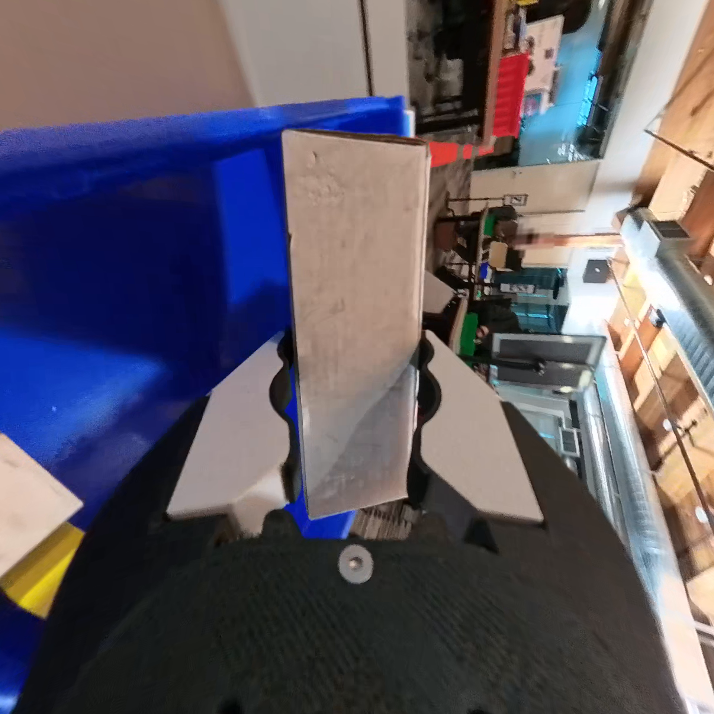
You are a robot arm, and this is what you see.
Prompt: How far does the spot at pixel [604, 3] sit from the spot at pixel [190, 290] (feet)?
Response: 23.7 ft

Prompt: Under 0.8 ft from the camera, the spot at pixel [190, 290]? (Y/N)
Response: Y

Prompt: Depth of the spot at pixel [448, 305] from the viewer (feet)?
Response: 8.6 ft

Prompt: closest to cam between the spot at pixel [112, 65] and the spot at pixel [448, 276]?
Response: the spot at pixel [112, 65]

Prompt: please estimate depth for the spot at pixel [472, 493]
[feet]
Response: 0.2 ft

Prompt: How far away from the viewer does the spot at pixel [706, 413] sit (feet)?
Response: 11.9 ft

